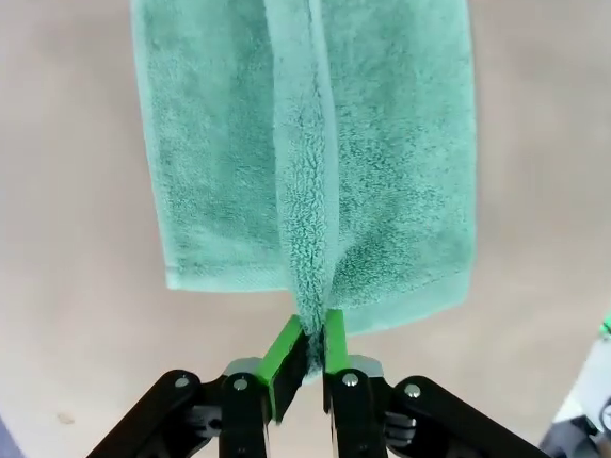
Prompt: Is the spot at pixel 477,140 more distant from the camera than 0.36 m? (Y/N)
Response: N

